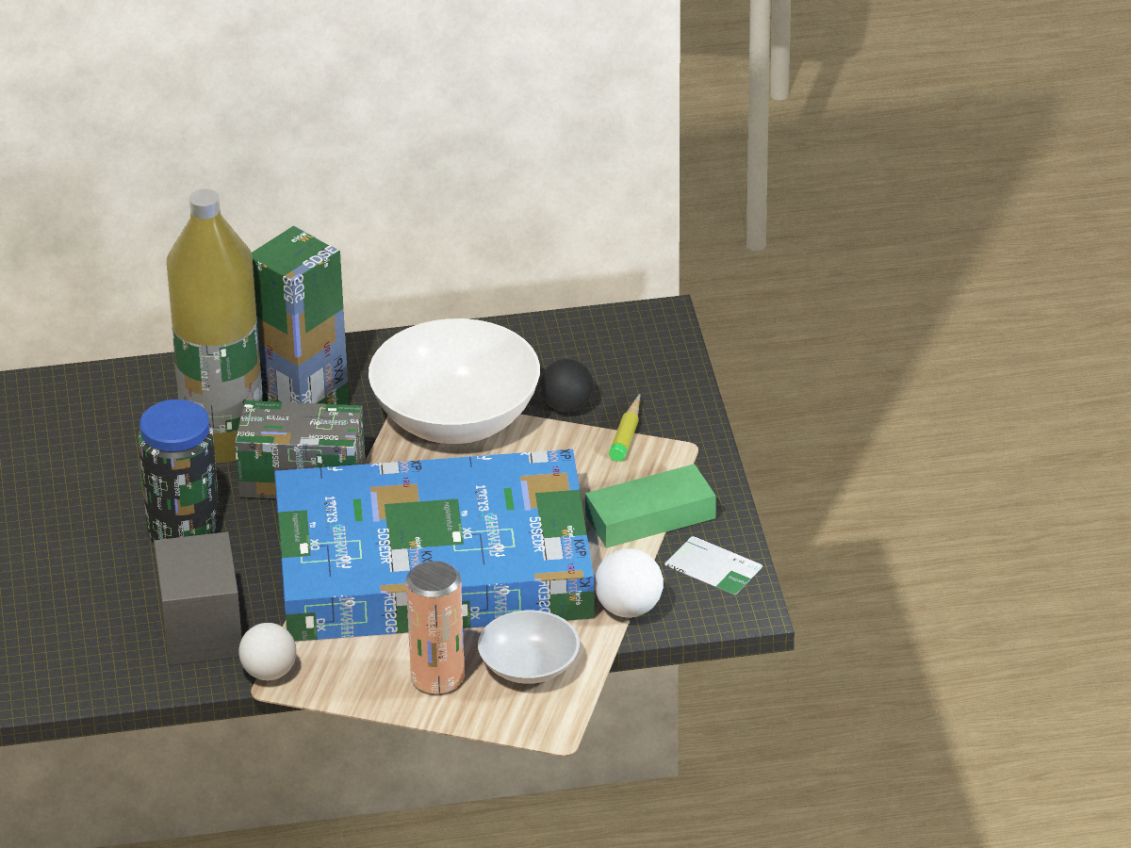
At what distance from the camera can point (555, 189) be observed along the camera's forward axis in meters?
4.84

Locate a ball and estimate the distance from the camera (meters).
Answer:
[566,384], 4.609 meters

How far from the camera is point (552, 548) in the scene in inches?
172.77

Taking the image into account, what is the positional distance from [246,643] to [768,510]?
5.365ft

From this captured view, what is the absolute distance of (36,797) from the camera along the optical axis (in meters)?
5.28

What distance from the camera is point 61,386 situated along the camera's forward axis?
15.410 feet

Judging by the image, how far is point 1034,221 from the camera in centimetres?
631.6

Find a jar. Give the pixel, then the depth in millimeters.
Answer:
(178,470), 4410 millimeters

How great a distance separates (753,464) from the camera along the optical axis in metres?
5.90

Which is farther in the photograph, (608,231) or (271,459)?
(608,231)

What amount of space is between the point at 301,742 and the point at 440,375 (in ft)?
2.54

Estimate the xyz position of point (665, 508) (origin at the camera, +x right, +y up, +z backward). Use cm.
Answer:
(10.2, -8.6, -447.4)

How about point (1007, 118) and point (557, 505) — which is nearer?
point (557, 505)

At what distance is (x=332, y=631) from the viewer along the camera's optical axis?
14.321ft

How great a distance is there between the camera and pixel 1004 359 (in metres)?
6.07

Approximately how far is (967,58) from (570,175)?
1931 millimetres

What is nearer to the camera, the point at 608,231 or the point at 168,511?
the point at 168,511

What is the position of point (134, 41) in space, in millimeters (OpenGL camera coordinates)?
(-455, 404, -4628)

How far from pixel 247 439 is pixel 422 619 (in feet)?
1.20
